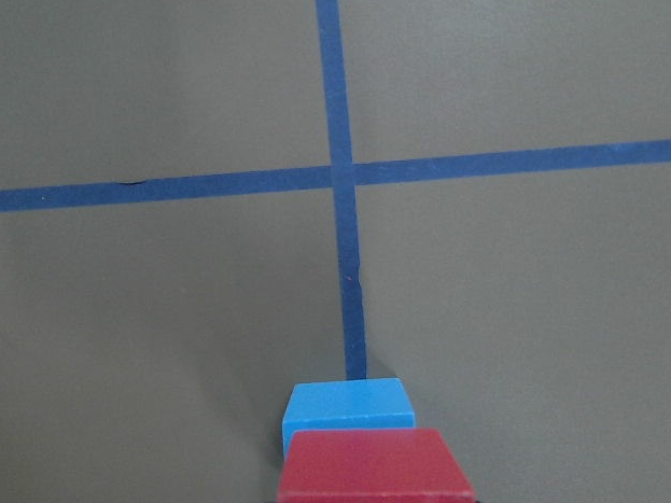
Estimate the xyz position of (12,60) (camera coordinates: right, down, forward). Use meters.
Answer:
(-0.146, -0.086, 0.226)

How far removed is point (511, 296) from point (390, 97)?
105mm

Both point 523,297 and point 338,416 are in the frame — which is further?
point 523,297

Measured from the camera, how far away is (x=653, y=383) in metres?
0.225

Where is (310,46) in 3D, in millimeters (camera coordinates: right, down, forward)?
(-11, -92, 224)

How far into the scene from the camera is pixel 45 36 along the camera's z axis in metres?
0.226

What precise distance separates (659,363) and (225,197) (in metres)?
0.210

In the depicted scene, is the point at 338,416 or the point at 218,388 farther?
the point at 218,388

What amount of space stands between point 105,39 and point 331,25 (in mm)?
102

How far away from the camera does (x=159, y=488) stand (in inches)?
8.98

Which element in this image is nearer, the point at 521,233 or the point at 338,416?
the point at 338,416

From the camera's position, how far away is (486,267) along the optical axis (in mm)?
225

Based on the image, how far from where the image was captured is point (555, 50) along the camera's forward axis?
0.733 ft

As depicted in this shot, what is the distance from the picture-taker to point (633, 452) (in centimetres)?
22.5

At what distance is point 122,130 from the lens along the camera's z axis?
0.226m

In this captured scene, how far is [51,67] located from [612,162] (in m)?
0.256

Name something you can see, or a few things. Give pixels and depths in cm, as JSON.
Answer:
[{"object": "red block", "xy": [373, 470], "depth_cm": 13.7}, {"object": "blue block", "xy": [348, 406], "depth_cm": 18.9}]

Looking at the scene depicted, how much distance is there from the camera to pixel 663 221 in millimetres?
224
